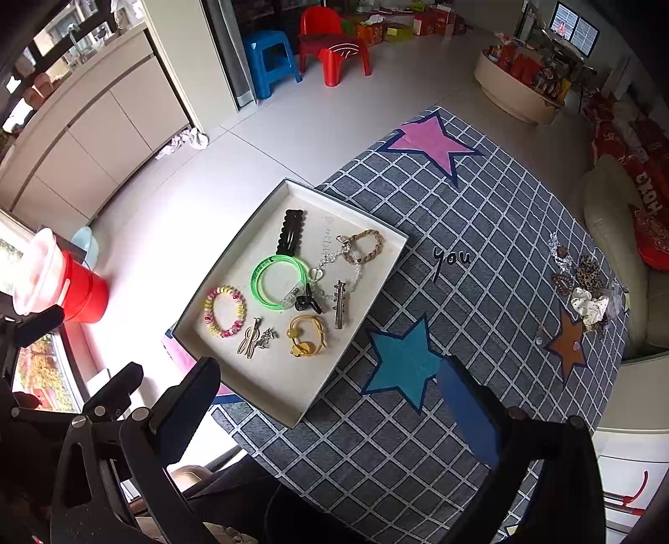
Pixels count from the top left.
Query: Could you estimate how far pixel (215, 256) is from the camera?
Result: Roughly 100.9 cm.
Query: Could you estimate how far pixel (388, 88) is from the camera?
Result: Roughly 132.9 cm.
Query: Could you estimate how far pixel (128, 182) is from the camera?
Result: Roughly 118.5 cm.
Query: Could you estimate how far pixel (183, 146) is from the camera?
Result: Roughly 123.0 cm.
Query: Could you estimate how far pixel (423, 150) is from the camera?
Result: Roughly 43.0 cm.
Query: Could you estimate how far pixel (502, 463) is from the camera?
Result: Roughly 4.7 cm.
